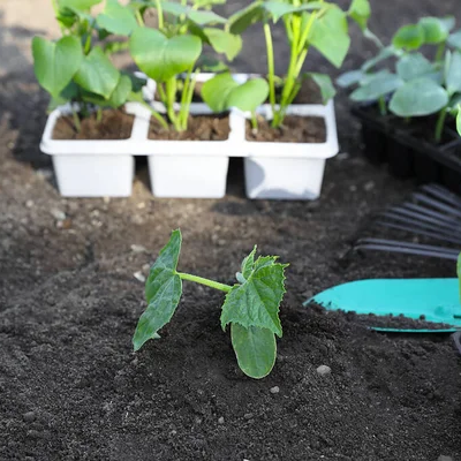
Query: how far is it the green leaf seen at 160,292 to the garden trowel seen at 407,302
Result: About 20.4 cm apart.
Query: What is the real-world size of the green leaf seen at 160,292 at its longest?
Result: It comes to about 8.0 cm.
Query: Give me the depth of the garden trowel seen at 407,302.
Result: Close to 78.3 cm.
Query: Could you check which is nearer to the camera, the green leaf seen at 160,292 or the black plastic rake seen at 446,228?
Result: The green leaf sits closer.
